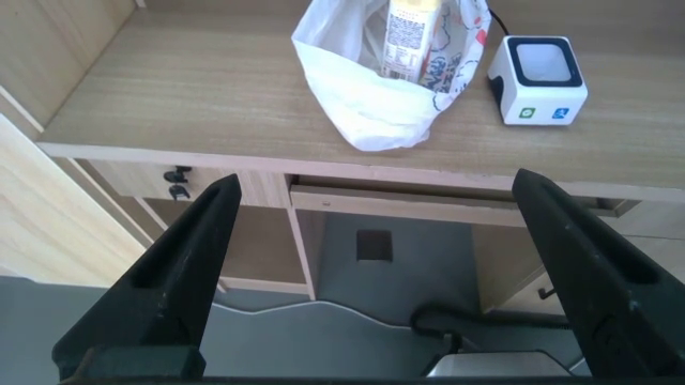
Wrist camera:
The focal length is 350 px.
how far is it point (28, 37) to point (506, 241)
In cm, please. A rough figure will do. 99 cm.
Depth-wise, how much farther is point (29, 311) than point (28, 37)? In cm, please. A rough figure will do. 62 cm.
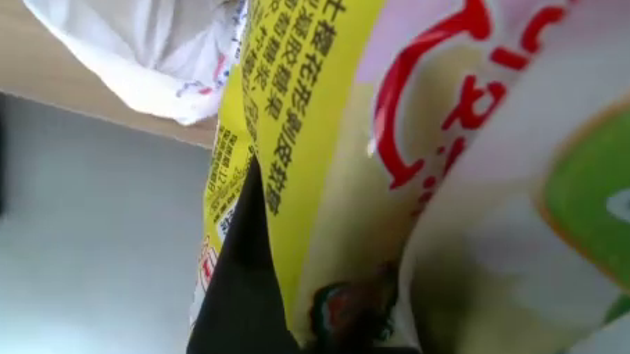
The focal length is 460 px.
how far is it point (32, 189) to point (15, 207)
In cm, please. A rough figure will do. 13 cm.
